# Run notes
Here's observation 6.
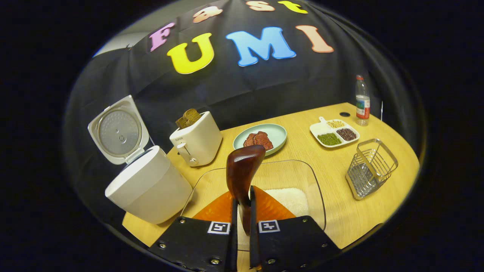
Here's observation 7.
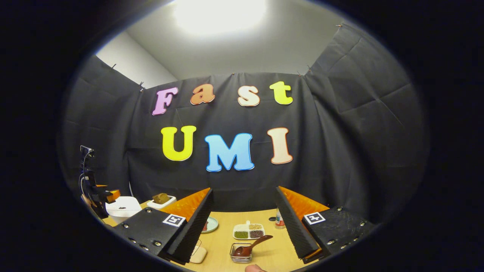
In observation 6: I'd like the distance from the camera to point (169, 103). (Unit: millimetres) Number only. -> 660
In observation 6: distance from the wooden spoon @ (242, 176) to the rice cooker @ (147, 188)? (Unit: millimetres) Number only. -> 247
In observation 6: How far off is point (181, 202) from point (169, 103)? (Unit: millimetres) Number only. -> 694
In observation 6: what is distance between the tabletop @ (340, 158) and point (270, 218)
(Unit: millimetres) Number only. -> 298
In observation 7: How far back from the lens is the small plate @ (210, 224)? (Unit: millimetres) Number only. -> 503
